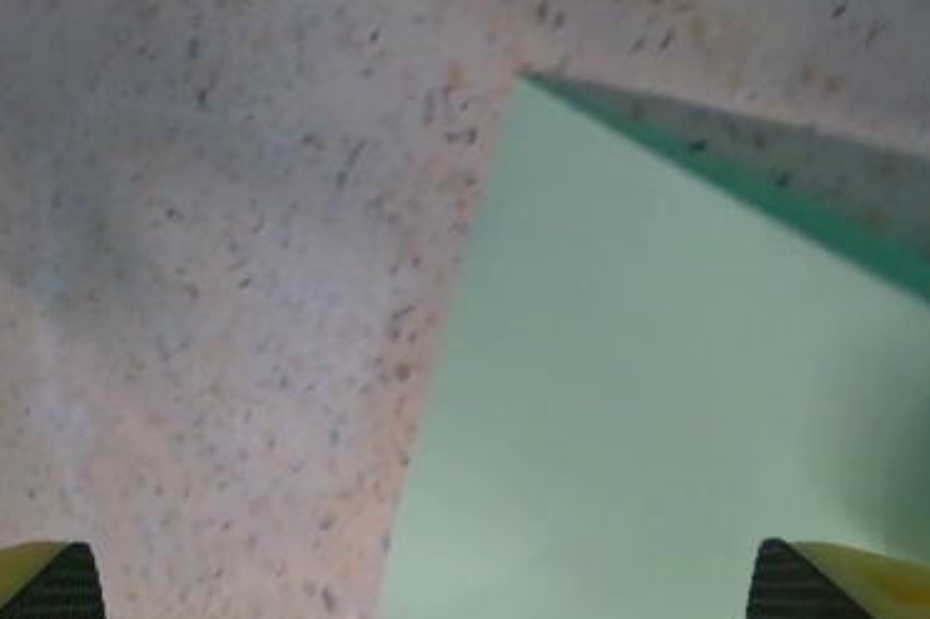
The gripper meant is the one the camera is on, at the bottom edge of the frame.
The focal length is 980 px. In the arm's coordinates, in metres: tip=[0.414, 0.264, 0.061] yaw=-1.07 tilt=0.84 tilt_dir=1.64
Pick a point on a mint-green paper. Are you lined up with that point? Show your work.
Mint-green paper: at (675, 381)
Going straight down, the gripper lands at: (707, 448)
Gap right in the image ≈ -0.005 m
Gap up in the image ≈ 0.009 m
Image right, in the arm's axes = (cos(yaw), sin(yaw)) = (cos(-1.07), sin(-1.07)) = (0.480, -0.877)
Image up, in the arm's axes = (-sin(yaw), cos(yaw)) = (0.877, 0.480)
Move = gap right * image right + gap up * image up = -0.005 * (0.480, -0.877) + 0.009 * (0.877, 0.480) = (0.005, 0.009) m
New position = tip + move = (0.414, 0.264) + (0.005, 0.009) = (0.419, 0.273) m
Distance to move = sqrt(0.005^2 + 0.009^2) = 0.010 m
Lined up (within 0.02 m)? 0.010 < 0.02, so yes
